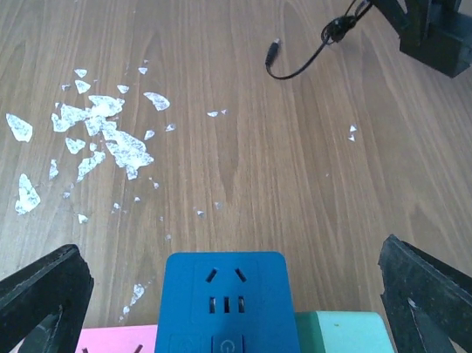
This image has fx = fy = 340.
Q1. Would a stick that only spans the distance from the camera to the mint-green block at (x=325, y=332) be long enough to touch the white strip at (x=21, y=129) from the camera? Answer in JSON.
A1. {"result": "no"}

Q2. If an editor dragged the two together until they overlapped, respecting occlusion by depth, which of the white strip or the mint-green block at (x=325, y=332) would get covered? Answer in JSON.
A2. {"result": "the white strip"}

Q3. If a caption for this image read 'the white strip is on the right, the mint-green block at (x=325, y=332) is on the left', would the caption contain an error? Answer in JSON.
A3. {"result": "yes"}

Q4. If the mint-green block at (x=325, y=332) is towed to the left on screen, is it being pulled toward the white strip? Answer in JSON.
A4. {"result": "yes"}

